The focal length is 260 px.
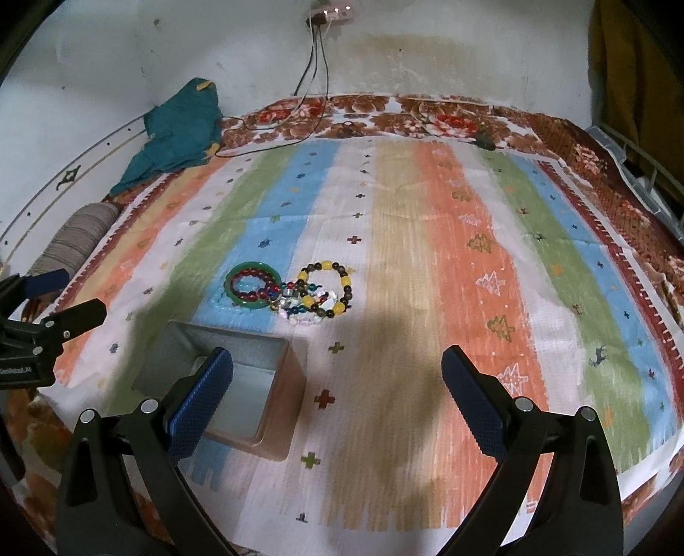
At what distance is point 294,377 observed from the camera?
0.211 m

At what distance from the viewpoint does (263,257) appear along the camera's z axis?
0.377m

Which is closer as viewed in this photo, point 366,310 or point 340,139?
point 366,310

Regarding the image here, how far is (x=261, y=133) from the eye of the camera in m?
0.801

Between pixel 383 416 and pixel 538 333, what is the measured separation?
208mm

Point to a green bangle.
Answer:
(253, 288)

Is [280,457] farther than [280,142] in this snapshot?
No

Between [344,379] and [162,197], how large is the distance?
70.8cm

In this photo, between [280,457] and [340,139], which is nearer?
[280,457]

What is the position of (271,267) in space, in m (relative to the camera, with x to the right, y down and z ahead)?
(-0.099, -0.018, 0.361)

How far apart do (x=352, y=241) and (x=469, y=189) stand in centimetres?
28.2

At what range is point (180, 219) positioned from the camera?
486 millimetres

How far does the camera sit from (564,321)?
244 millimetres

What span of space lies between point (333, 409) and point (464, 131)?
84.4cm

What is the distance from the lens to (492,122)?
67.2 centimetres

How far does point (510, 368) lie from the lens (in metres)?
0.224

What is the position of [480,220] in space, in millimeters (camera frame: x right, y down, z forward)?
(234, -100, 390)

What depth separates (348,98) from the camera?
832 mm
